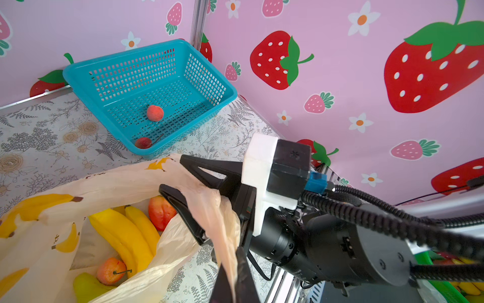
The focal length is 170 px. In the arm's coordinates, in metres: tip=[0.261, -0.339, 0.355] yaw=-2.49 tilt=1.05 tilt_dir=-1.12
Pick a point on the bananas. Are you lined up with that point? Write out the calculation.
Bananas: at (125, 233)
Spot straight below the gripper: (180, 268)
Offset right in the picture ≈ -0.114 m
Offset up in the picture ≈ 0.053 m
Picture right, in the arm's axes = (cos(yaw), sin(yaw)) = (cos(-2.49), sin(-2.49)) = (-0.795, -0.606)
Picture up, in the arm's axes = (-sin(yaw), cos(yaw)) = (0.606, -0.795)
Move = offset right × picture right + offset up × picture up = -0.114 × (-0.795, -0.606) + 0.053 × (0.606, -0.795) = (0.123, 0.027) m
New position = tip + move = (0.261, -0.339) + (0.123, 0.027) = (0.384, -0.312) m
Length of the move = √(0.123² + 0.027²) = 0.126 m
Lined up (within 0.02 m)? 0.126 ≥ 0.02, so no
